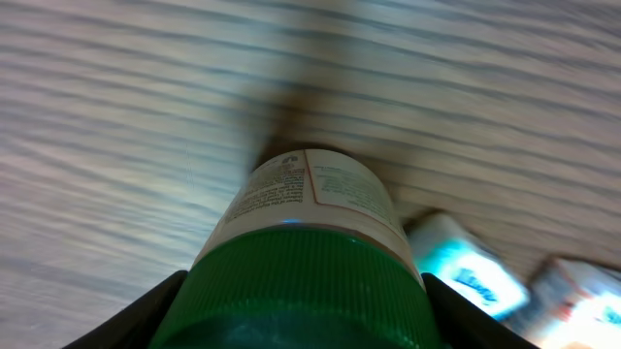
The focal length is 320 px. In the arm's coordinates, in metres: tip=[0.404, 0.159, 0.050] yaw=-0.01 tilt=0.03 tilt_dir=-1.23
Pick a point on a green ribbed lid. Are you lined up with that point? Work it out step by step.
Green ribbed lid: at (296, 286)
Where the gripper would land: (306, 197)
Gap right in the picture ≈ -0.002 m
Gap up in the picture ≈ 0.027 m, ignoring height (the point only appears below the landing spot because of the viewpoint)
Picture right, in the arm's axes = (cos(yaw), sin(yaw)) = (cos(-0.01), sin(-0.01)) = (1.000, -0.010)
Picture up, in the arm's axes = (-sin(yaw), cos(yaw)) = (0.010, 1.000)
Move = gap right × picture right + gap up × picture up = -0.002 × (1.000, -0.010) + 0.027 × (0.010, 1.000) = (-0.002, 0.027) m
Target = tip + move = (0.404, 0.159) + (-0.002, 0.027) = (0.402, 0.186) m
Length of the move = √((-0.002)² + 0.027²) = 0.027 m
Lined up (within 0.02 m)? 0.027 ≥ 0.02, so no
